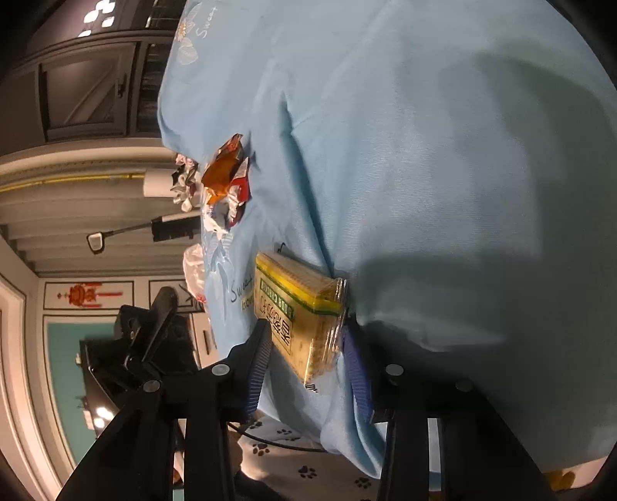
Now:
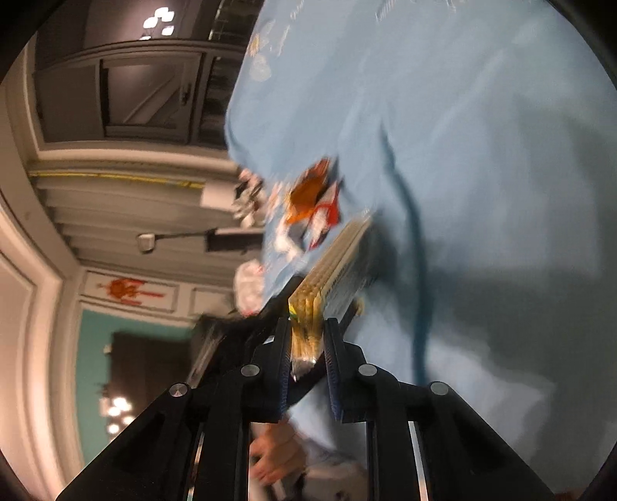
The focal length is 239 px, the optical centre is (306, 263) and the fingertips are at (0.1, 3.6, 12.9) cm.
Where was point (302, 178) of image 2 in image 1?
[215, 156]
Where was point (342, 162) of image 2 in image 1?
[253, 138]
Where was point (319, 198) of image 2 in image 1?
[232, 175]
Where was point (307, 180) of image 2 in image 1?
[220, 158]
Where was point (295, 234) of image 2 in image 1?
[219, 213]
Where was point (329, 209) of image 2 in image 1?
[240, 185]
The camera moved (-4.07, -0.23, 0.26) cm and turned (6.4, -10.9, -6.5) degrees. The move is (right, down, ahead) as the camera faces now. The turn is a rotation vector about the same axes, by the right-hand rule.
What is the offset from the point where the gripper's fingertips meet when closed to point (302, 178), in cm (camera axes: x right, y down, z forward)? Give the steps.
In image 1: (215, 156)
Lens distortion: too large to triangulate
Estimated depth ≈ 28.5 cm
Right of the camera ≈ -0.5 cm
Down from the camera ≈ -10.6 cm
From the fingertips = (right, down, depth) - fingertips = (-0.5, -10.6, 28.5) - (0.1, 3.6, 12.9) = (-0.6, -14.2, 15.6) cm
Would the fingertips close on that exact spot? no
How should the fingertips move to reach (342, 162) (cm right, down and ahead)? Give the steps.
In image 1: (253, 138)
Lens distortion: too large to triangulate
Estimated depth ≈ 26.5 cm
Right of the camera ≈ 4.2 cm
Down from the camera ≈ -12.0 cm
From the fingertips = (right, down, depth) - fingertips = (4.2, -12.0, 26.5) - (0.1, 3.6, 12.9) = (4.1, -15.6, 13.6) cm
Would the fingertips close on that exact spot? no
